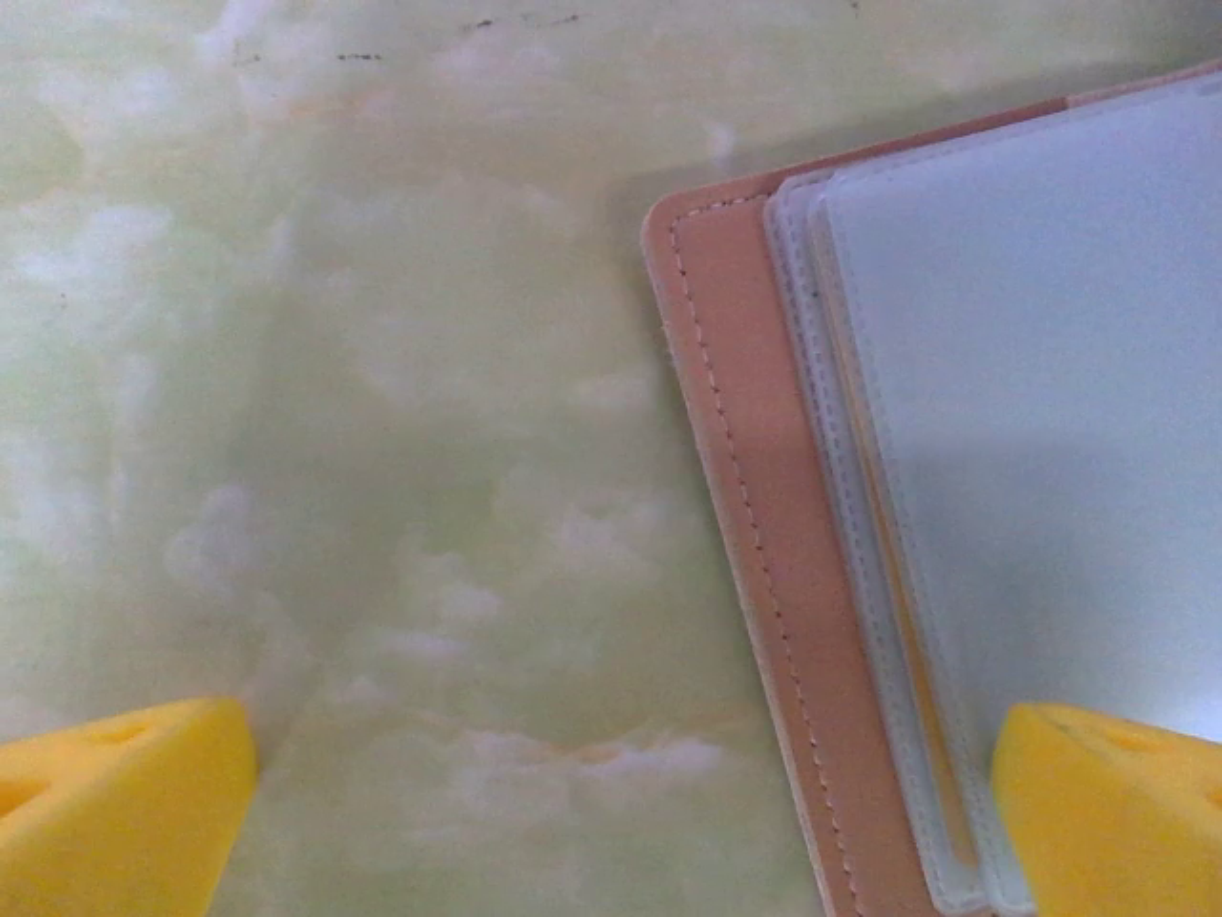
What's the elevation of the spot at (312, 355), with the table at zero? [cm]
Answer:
~0.0 centimeters.
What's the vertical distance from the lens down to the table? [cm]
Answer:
~9.9 centimeters.
